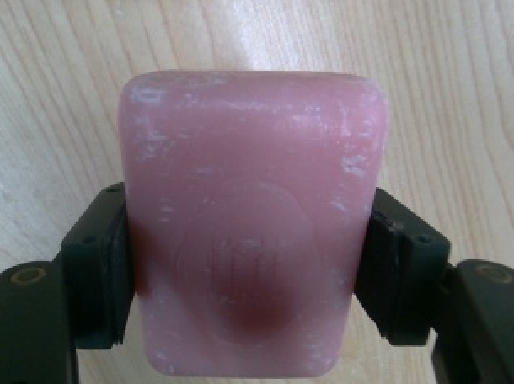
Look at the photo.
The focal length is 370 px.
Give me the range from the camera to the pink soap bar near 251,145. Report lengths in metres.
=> About 0.058 m
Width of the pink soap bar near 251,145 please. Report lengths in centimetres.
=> About 4.2 cm
